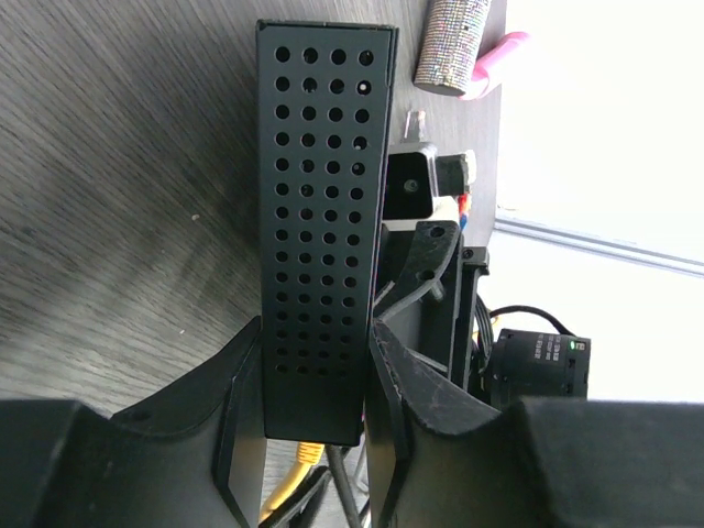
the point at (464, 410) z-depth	7.5 centimetres
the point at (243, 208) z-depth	20.1 centimetres
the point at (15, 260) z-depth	11.5 centimetres
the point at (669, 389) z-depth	86.6 centimetres
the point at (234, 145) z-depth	18.4 centimetres
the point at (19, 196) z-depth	11.2 centimetres
